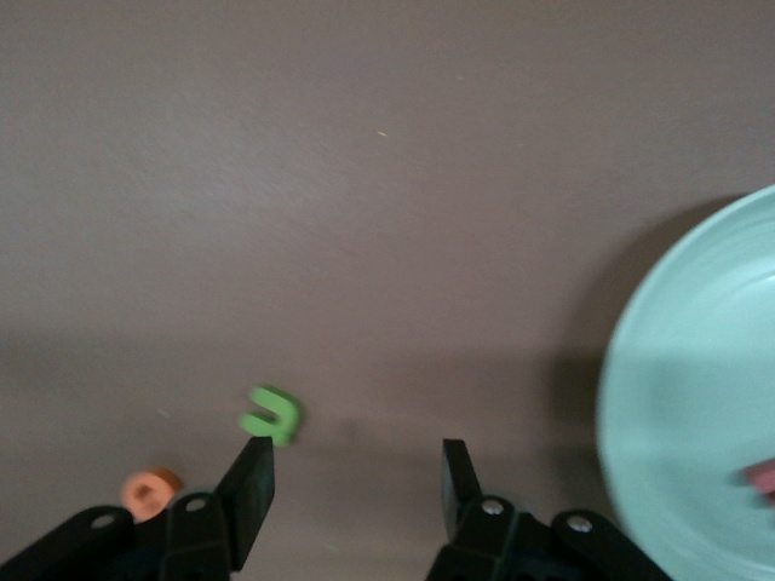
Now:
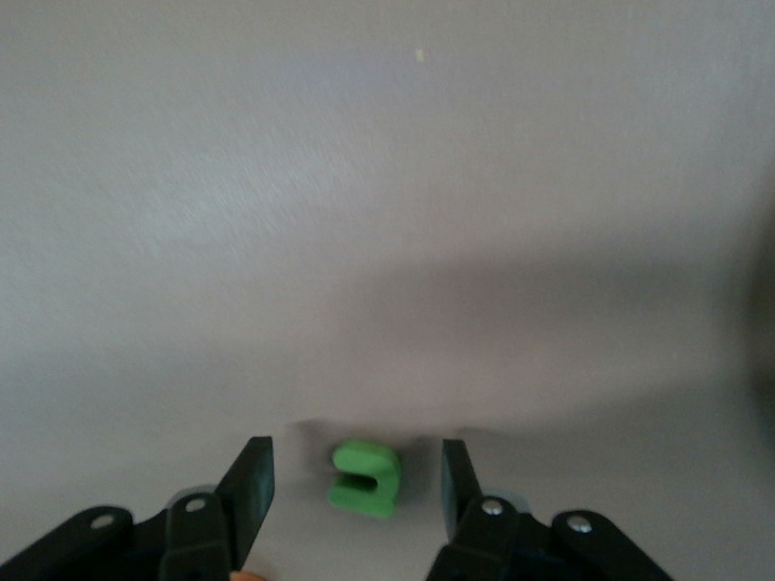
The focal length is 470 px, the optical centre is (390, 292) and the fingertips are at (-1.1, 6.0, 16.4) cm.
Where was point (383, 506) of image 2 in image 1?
[282, 435]
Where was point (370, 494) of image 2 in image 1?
[273, 425]
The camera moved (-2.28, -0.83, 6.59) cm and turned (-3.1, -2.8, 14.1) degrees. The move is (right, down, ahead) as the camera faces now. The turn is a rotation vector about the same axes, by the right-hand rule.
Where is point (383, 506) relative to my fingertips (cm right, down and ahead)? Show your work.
Match in image 1: (282, 435)
Lens distortion: small
Without the rotation = (282, 435) rotated by (3.1, 2.8, -14.1) degrees = (341, 425)
Disparity in y = 425 - 506 = -81 px
Pixels from centre = 425 - 292 = 133 px
Depth = (focal length * move down - pixels from centre * move ahead) / disparity = (470 * (-0.83) - 133 * 6.59) / (-81) = (-390.1 - 876.47) / (-81) = -1266.57 / (-81) = 15.6 cm
Right of the camera = (x - centre x) * depth / focal length = (383 - 390) * 15.6 / 470 = -0.2 cm
Down from the camera = (y - centre y) * depth / focal length = (506 - 292) * 15.6 / 470 = 7.1 cm
Offset = (right, down, depth) - fingertips = (-0.2, 7.1, 15.6) - (-1.1, 6.0, 16.4) = (0.9, 1.1, -0.8) cm
Between the fingers? maybe
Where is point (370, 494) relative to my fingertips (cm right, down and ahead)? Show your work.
Match in image 1: (273, 425)
Lens distortion: small
Without the rotation = (273, 425) rotated by (3.1, 2.8, -14.1) degrees = (330, 418)
Disparity in y = 418 - 494 = -76 px
Pixels from centre = 418 - 292 = 126 px
Depth = (focal length * move down - pixels from centre * move ahead) / disparity = (470 * (-0.83) - 126 * 6.59) / (-76) = (-390.1 - 830.34) / (-76) = -1220.44 / (-76) = 16.1 cm
Right of the camera = (x - centre x) * depth / focal length = (370 - 390) * 16.1 / 470 = -0.7 cm
Down from the camera = (y - centre y) * depth / focal length = (494 - 292) * 16.1 / 470 = 6.9 cm
Offset = (right, down, depth) - fingertips = (-0.7, 6.9, 16.1) - (-1.1, 6.0, 16.4) = (0.4, 0.9, -0.3) cm
Between the fingers? yes
